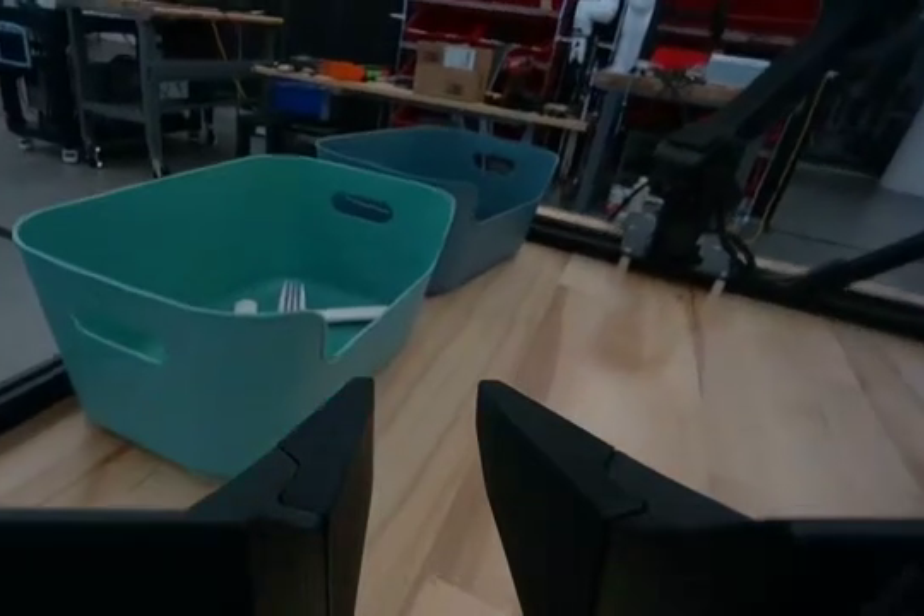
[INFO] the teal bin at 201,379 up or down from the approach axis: down
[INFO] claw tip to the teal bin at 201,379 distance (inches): 6.9
